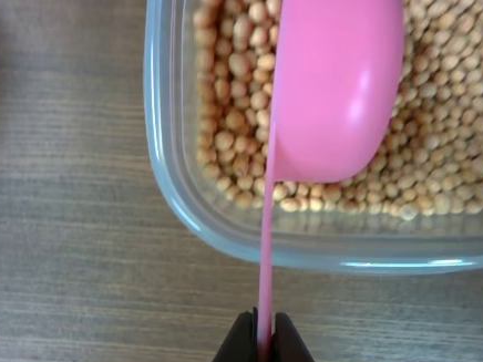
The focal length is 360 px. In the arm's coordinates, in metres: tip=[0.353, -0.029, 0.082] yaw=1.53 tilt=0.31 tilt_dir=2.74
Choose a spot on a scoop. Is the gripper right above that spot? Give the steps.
Scoop: pixel (340, 44)
Going straight down, the gripper lands at: (244, 240)
Gap right in the picture: about 0.023 m
Gap up in the picture: about 0.077 m
Picture right, in the arm's axes = (cos(yaw), sin(yaw)) = (cos(1.53), sin(1.53)) = (0.041, 0.999)
Picture up, in the arm's axes = (-sin(yaw), cos(yaw)) = (-0.999, 0.041)
Move = gap right * picture right + gap up * picture up = 0.023 * (0.041, 0.999) + 0.077 * (-0.999, 0.041) = (-0.076, 0.026) m
Target = tip + move = (0.353, -0.029) + (-0.076, 0.026) = (0.277, -0.003) m
Length of the move = sqrt((-0.076)^2 + 0.026^2) = 0.080 m
Lined up (within 0.02 m)? 0.080 >= 0.02, so no
